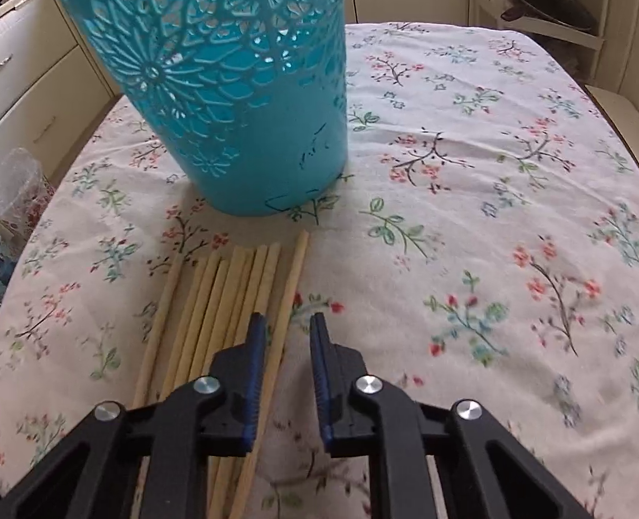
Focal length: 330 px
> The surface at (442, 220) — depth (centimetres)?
15.9 cm
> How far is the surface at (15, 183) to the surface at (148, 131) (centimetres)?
75.2 cm
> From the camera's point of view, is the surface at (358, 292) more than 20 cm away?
no
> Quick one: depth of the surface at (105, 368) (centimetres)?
13.7 cm
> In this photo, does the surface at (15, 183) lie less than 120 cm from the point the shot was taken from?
yes
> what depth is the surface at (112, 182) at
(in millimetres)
214 mm
